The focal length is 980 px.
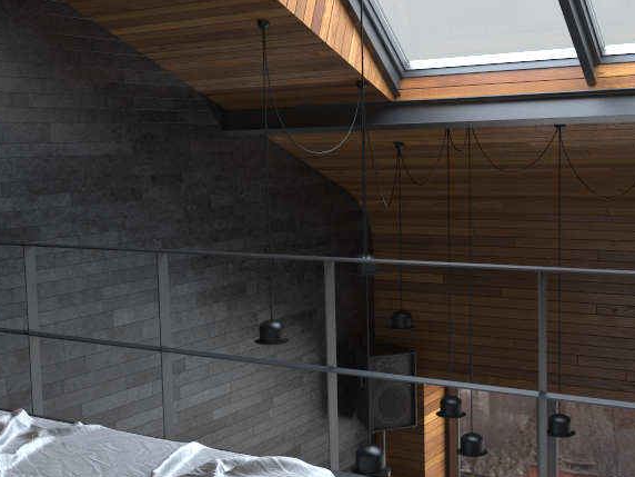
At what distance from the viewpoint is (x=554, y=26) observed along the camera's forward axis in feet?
19.4

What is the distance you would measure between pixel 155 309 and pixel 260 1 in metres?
2.31

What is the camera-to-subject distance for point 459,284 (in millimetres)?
8839

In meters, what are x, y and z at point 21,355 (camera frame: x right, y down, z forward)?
(-1.73, 0.68, 5.70)

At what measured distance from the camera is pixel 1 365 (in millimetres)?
5583

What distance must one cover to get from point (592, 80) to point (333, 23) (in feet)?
5.14

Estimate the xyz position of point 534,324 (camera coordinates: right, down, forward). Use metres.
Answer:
(1.86, 0.73, 8.50)

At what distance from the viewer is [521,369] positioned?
861 centimetres

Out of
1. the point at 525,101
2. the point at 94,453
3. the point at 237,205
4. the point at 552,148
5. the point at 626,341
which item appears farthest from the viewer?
the point at 626,341

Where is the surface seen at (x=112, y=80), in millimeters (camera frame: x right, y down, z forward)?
(-1314, -1011, 6281)

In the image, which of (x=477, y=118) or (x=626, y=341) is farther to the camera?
(x=626, y=341)

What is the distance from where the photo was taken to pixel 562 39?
5970 millimetres

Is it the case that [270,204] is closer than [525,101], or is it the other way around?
[525,101]

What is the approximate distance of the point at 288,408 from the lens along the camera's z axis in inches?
320

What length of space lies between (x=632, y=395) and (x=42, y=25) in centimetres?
543

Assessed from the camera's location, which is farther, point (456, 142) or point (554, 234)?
point (554, 234)

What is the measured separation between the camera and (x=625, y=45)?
5843 millimetres

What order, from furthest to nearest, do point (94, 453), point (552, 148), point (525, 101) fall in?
point (552, 148) > point (525, 101) > point (94, 453)

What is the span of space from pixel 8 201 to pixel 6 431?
328 cm

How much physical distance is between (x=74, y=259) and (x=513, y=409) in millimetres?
4790

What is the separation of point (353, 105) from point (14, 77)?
7.50ft

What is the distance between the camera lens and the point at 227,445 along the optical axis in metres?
7.42

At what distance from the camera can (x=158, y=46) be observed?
20.8 feet
